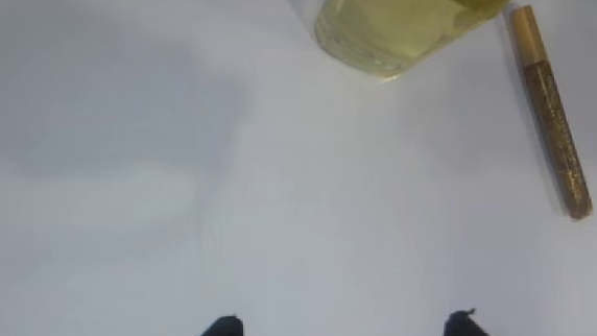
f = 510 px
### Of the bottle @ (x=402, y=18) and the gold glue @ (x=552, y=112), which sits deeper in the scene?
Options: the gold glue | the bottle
the gold glue

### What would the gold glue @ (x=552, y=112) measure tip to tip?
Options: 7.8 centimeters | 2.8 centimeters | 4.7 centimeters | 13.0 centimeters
13.0 centimeters

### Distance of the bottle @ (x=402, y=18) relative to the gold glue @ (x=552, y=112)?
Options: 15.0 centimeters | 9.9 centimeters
15.0 centimeters

